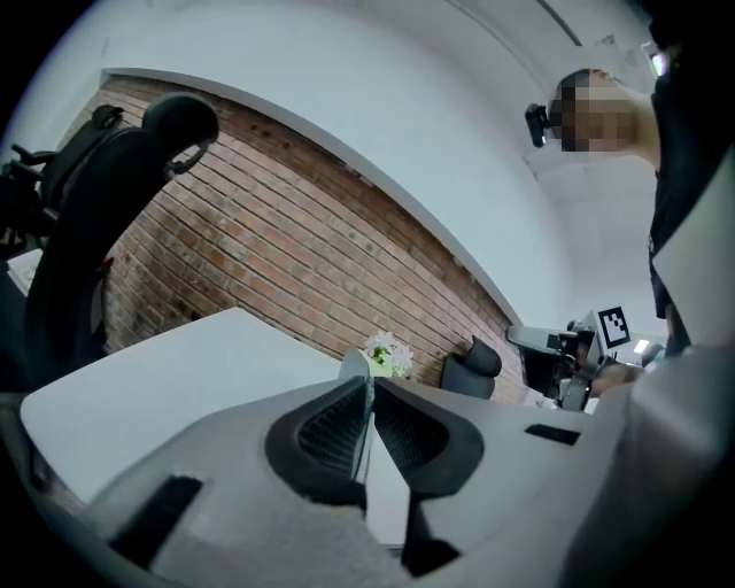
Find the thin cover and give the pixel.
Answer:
[354, 369]

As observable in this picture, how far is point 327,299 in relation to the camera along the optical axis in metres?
0.66

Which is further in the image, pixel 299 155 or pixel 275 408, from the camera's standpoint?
pixel 299 155

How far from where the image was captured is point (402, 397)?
7.9 centimetres

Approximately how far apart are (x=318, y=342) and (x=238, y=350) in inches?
14.00

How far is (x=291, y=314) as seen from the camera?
61.6 cm

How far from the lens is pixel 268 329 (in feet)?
1.69

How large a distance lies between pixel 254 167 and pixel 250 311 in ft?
1.88

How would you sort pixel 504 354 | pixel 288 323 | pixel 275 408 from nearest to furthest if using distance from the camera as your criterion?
1. pixel 275 408
2. pixel 288 323
3. pixel 504 354

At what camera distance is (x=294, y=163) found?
0.58 m

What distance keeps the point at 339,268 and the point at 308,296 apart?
16.3 cm

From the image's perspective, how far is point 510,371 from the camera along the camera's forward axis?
1.22 meters

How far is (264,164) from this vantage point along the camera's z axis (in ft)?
1.76

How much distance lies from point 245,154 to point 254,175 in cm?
12.0

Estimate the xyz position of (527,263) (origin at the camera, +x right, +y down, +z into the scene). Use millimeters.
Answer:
(1133, -217, 963)

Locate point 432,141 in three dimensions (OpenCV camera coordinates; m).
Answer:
(0.303, -0.717, 0.631)

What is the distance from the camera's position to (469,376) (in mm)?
824

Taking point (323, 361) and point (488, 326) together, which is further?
point (488, 326)
